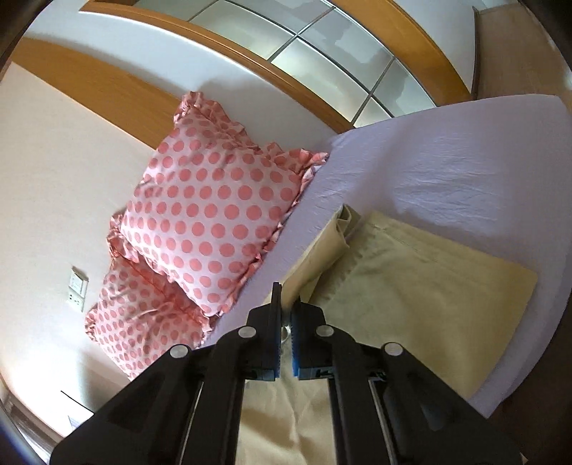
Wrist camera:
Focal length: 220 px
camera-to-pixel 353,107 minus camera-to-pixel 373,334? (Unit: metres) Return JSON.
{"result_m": 0.839}
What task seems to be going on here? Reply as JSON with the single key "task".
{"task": "handling or folding a beige cloth on a bed"}
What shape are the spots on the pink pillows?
The spots are round.
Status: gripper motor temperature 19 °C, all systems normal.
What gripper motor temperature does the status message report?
19 °C
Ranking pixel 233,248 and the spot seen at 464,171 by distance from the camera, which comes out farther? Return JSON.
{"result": "pixel 233,248"}
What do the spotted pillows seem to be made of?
They seem to be made of fabric with a soft filling.
